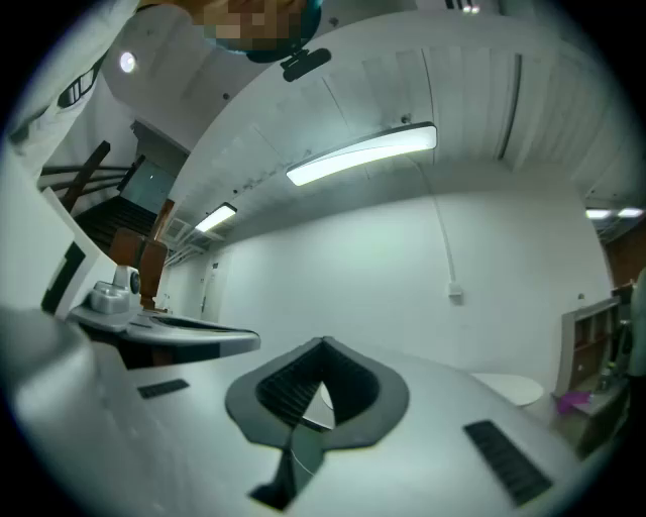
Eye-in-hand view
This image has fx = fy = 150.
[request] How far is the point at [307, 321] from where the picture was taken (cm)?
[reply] 135.7 centimeters.
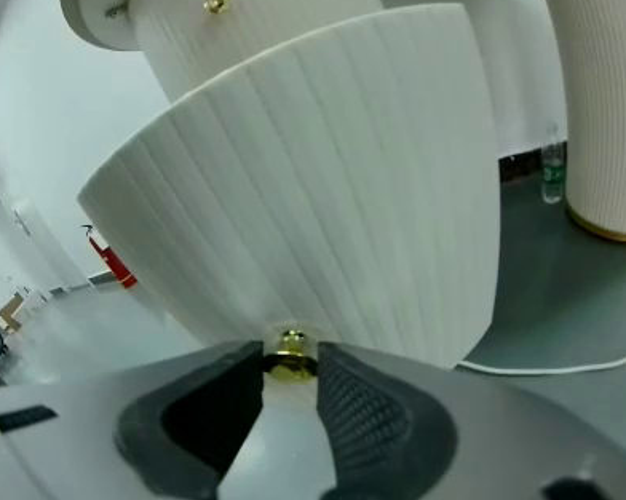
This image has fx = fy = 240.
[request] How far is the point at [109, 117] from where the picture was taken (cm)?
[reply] 76.3 centimeters.
